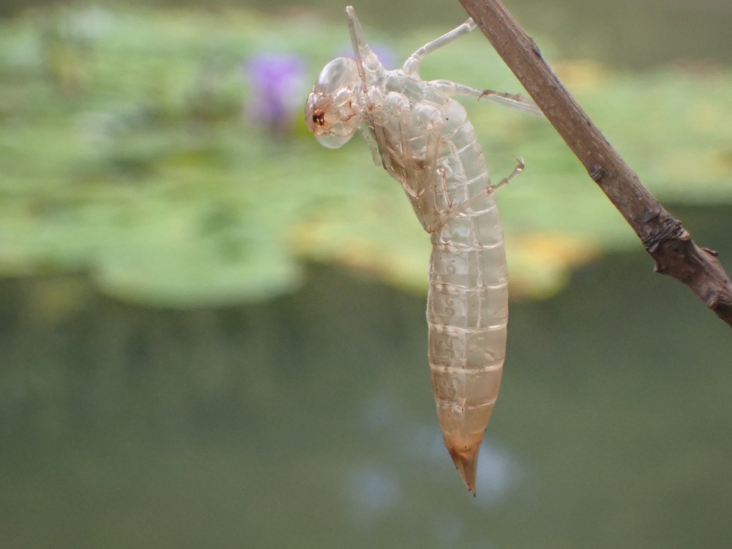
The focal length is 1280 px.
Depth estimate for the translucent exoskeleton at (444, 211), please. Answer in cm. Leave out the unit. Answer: 11.7
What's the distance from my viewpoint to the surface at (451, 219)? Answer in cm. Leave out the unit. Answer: 11.7
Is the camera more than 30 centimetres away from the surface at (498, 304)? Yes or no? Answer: no
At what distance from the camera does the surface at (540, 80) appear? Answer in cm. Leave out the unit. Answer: 9.7
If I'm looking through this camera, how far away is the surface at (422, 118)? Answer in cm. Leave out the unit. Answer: 11.8
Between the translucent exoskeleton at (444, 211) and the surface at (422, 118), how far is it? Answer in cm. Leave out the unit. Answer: 0.9
